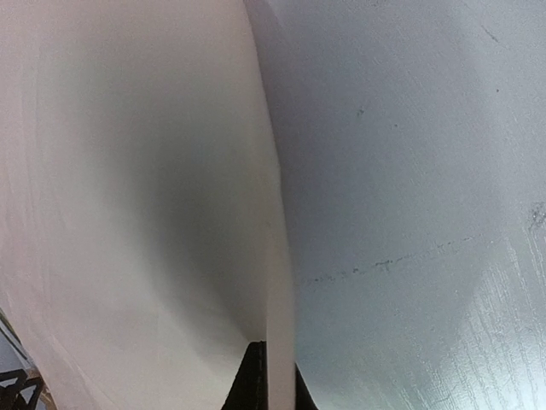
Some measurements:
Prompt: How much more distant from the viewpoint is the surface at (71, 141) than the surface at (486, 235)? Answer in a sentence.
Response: Relative to the surface at (486, 235), the surface at (71, 141) is further back by 53 mm.

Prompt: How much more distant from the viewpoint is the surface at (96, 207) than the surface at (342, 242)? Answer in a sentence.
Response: Relative to the surface at (342, 242), the surface at (96, 207) is further back by 42 mm.

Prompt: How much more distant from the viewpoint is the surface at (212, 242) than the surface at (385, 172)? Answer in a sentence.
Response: Relative to the surface at (385, 172), the surface at (212, 242) is further back by 27 mm.

